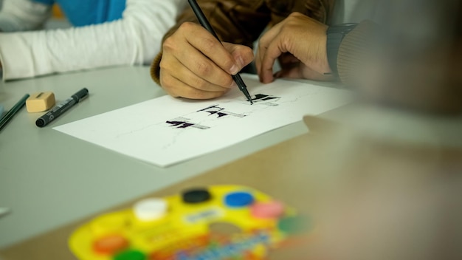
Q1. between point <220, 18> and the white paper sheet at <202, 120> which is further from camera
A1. Point <220, 18>

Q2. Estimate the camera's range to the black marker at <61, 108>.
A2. 112.7 cm

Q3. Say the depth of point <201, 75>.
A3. 111.5 cm

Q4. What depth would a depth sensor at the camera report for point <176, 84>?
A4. 114.6 cm

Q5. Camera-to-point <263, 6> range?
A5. 146.5 cm

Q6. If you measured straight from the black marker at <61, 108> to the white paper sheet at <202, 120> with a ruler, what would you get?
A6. 24.7 cm

